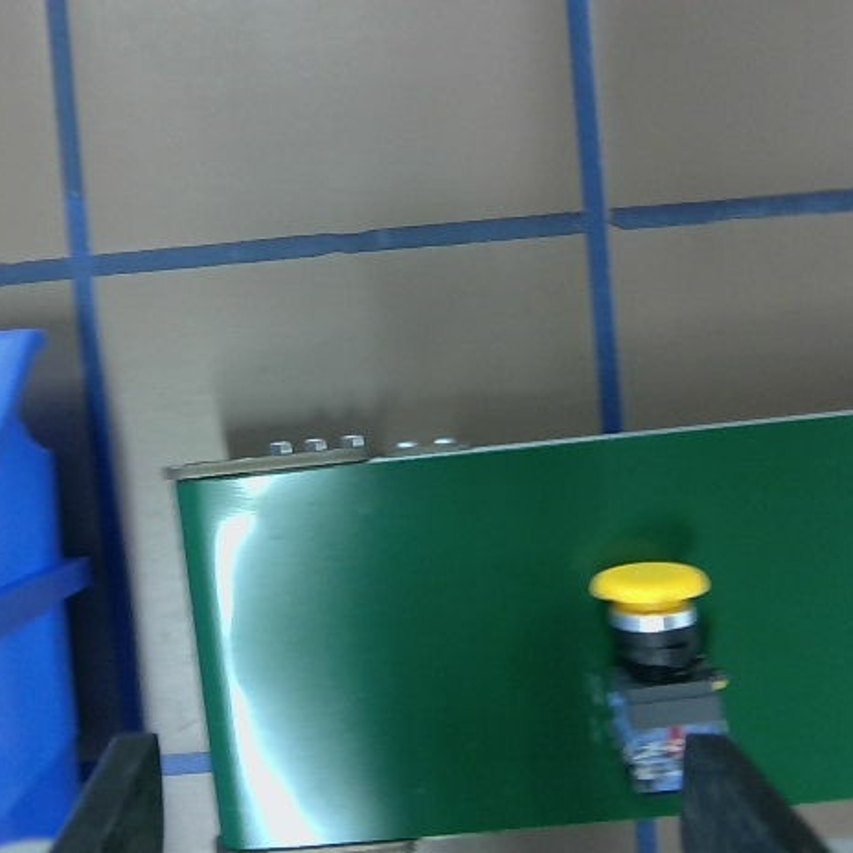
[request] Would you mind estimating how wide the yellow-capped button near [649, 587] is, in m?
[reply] 0.021 m or so.
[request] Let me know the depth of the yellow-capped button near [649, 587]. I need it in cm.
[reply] That's 31.7 cm.
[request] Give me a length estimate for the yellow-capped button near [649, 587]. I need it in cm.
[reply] It comes to about 4.4 cm.
